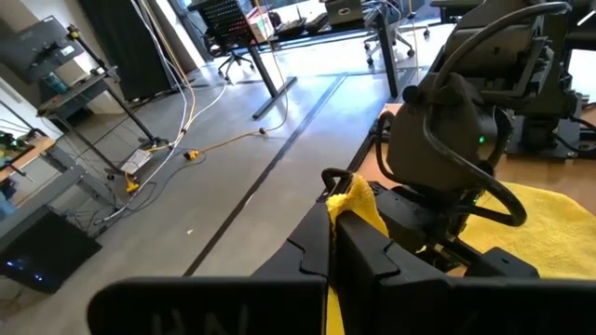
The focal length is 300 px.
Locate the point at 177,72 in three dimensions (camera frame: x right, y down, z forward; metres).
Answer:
(-1.855, -1.476, 4.504)

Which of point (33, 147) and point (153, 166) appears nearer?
point (33, 147)

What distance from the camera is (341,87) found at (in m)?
2.94

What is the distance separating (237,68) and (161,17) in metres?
1.29

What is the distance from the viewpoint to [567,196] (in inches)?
20.95

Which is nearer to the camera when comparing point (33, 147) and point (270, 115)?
point (33, 147)

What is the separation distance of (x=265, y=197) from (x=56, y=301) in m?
1.87

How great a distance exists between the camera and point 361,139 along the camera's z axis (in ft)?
7.41

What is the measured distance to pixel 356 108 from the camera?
2.58m

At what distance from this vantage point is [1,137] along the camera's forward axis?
244.9cm

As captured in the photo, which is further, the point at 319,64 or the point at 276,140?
the point at 319,64

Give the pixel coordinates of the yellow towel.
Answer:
(352, 197)

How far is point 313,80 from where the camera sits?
326.9 centimetres

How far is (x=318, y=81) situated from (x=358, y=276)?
10.808ft

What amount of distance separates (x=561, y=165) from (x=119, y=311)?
29.85 inches

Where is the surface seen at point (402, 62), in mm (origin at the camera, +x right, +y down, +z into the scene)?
(913, -964, 2688)

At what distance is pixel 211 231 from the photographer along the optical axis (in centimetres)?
219.6

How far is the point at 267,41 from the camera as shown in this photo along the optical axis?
2.27 metres
